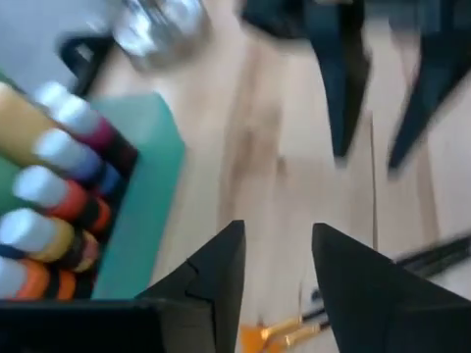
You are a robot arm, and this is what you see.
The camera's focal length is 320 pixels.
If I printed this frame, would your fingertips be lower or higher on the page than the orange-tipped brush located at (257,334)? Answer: higher
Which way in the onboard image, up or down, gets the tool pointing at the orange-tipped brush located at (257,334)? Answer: down
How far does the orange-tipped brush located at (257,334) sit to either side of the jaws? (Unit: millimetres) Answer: 5 left
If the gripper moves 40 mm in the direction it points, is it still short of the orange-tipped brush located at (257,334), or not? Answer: yes
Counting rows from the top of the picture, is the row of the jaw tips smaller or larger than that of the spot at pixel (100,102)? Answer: larger
